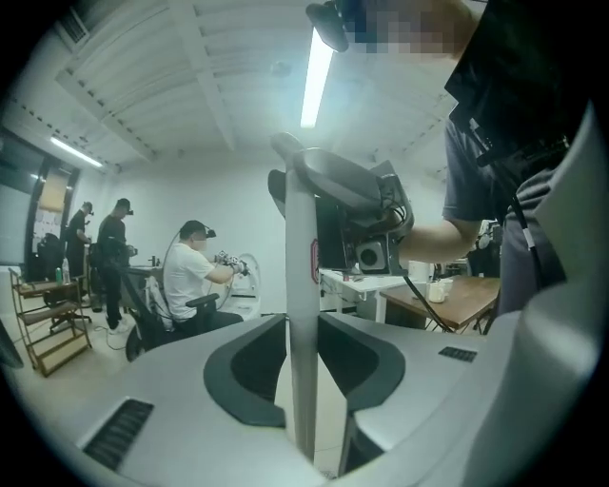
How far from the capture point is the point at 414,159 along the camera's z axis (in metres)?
2.401

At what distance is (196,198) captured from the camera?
1.956m

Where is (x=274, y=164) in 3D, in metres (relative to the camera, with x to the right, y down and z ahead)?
(-0.417, -1.239, 2.183)

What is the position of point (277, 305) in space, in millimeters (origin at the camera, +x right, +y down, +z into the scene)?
(-330, 976, 1977)

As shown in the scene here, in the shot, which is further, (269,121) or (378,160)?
(378,160)

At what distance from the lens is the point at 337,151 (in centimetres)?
241.3

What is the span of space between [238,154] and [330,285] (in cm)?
261.9

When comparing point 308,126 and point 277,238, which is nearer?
point 308,126

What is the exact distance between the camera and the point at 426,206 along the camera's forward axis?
253.5 centimetres

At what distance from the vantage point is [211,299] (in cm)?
85.2

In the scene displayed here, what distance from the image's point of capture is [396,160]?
2.374 meters

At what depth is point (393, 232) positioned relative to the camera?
133mm

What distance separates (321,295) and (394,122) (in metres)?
3.040

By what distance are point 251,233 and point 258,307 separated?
3.396 ft

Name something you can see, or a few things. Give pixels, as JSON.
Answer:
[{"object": "tall white pole", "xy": [301, 238]}]

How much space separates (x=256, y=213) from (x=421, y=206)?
3.102 metres

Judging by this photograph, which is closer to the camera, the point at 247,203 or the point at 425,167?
the point at 247,203

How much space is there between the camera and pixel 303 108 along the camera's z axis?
1.215 metres
